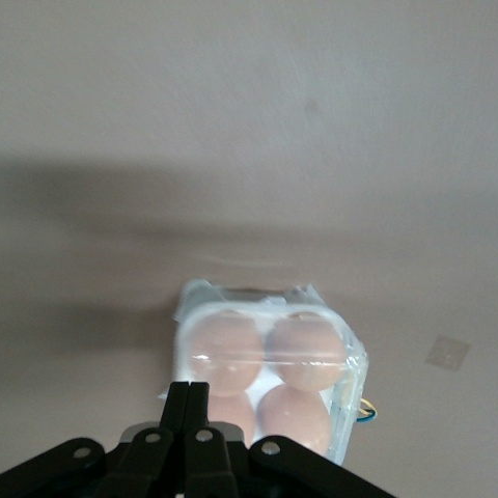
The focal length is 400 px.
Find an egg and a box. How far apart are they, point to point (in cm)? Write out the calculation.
Egg: at (296, 414), depth: about 22.9 cm
Box: at (281, 362), depth: about 21.5 cm
Gap across the image: about 3.5 cm
Depth gap = 22.9 - 21.5 = 1.4 cm
Straight-line distance = sqrt(gap across the image^2 + depth gap^2) = sqrt(3.5^2 + 1.4^2) = 3.8 cm
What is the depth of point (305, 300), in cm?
24.8
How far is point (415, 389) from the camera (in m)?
0.292
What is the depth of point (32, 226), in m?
0.230
